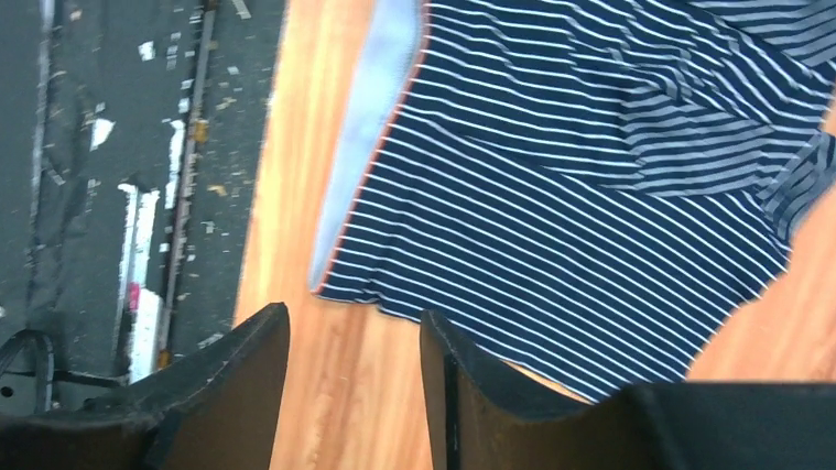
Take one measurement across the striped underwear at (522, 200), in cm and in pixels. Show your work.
Real size ≈ 27.6 cm
Endpoints: (325, 200), (815, 200)
Size in pixels = 815 - 325 = 490 px
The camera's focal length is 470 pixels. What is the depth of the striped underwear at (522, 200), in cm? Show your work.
Distance from the camera = focal length × real size / size in pixels = 470 × 27.6 / 490 = 26.5 cm
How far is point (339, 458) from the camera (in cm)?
27.4
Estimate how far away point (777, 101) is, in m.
0.249
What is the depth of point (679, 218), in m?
0.258
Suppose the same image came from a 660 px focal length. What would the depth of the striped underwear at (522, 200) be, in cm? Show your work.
Distance from the camera = focal length × real size / size in pixels = 660 × 27.6 / 490 = 37.2 cm
